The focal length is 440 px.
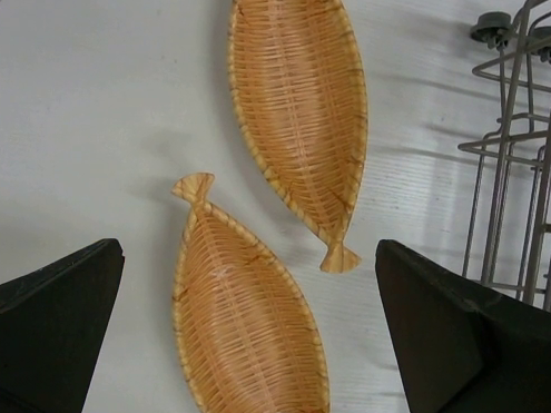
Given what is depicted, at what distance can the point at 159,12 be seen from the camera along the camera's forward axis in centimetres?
33.9

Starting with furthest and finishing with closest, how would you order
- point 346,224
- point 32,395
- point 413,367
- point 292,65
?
point 292,65 → point 346,224 → point 413,367 → point 32,395

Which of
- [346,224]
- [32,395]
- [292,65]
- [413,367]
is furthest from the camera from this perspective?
[292,65]

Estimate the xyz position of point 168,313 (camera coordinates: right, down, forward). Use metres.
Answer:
(-0.085, 0.085, 0.346)

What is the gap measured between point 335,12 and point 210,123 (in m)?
0.130

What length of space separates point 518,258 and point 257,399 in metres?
0.270

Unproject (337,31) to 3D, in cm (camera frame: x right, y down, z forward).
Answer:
(4.9, -13.8, 34.0)

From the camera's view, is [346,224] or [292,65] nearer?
[346,224]

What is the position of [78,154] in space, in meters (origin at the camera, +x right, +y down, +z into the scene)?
(-0.151, -0.040, 0.330)

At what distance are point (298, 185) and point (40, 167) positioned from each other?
0.198 metres

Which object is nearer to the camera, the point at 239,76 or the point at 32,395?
the point at 32,395

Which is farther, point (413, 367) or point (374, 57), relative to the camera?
point (374, 57)

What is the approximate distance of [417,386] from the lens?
11.2cm

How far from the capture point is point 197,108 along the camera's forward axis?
347mm

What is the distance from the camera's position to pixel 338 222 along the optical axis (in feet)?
1.079

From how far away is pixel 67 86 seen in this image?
1.073ft

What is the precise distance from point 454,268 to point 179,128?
0.272 metres

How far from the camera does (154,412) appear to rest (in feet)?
1.137

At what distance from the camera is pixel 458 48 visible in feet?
1.286

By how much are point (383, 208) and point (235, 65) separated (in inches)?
6.87

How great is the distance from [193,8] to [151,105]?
8.5 centimetres

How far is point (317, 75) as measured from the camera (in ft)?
1.168

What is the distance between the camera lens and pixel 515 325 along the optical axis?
75 millimetres
